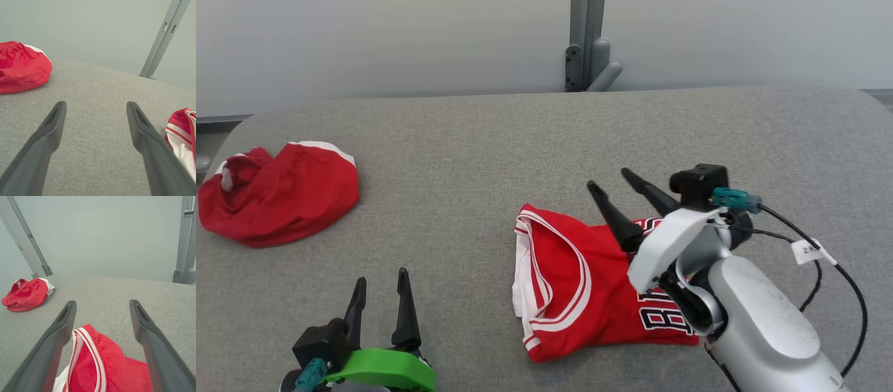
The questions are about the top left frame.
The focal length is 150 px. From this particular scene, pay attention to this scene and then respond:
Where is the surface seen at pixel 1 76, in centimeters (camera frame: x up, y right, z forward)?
(3.5, -15.6, 23.7)

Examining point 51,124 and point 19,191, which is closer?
point 19,191

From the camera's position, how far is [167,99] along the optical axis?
371 millimetres

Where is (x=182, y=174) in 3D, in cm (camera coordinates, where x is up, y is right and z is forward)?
(-3.1, 3.4, 6.1)

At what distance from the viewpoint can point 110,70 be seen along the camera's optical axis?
0.455 meters

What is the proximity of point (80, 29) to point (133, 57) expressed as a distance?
11.48 inches

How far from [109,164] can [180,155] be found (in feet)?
0.326

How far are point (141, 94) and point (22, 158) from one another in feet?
1.082

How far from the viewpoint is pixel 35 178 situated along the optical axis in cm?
6.1

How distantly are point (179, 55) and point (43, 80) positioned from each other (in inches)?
27.86

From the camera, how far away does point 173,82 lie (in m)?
0.831

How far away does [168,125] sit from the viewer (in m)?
0.251

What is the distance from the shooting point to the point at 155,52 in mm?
746

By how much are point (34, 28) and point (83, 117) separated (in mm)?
642

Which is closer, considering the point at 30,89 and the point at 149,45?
the point at 30,89

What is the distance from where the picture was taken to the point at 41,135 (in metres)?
0.074

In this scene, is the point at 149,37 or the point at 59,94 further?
the point at 149,37

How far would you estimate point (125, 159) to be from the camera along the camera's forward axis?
21.5 cm

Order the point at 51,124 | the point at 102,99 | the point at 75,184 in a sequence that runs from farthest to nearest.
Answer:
the point at 102,99 → the point at 75,184 → the point at 51,124

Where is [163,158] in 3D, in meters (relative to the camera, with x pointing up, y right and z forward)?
(-0.027, 0.029, 0.068)

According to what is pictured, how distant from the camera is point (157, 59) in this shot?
2.518 feet

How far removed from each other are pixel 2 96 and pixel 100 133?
0.588 ft

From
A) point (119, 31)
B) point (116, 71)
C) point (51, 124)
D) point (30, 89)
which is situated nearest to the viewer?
point (51, 124)
